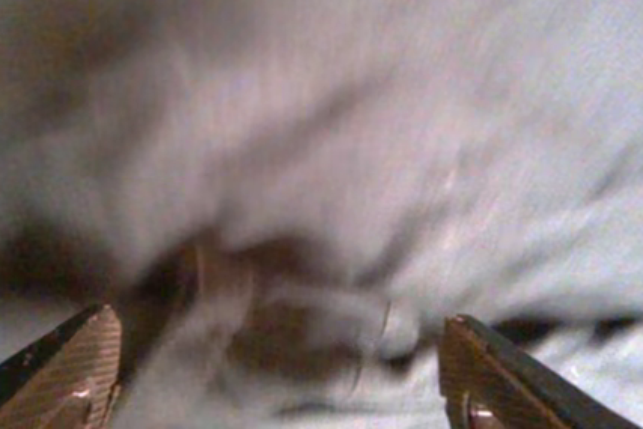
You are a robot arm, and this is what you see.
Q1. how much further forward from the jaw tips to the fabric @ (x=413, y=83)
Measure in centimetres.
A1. ~6.7 cm

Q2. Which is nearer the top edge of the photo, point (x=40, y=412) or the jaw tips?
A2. the jaw tips

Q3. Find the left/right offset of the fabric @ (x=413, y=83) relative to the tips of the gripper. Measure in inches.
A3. 1.5 in to the right

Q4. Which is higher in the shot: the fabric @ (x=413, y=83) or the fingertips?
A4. the fabric @ (x=413, y=83)

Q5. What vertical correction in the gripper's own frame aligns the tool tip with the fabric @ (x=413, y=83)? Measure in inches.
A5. 1.2 in up

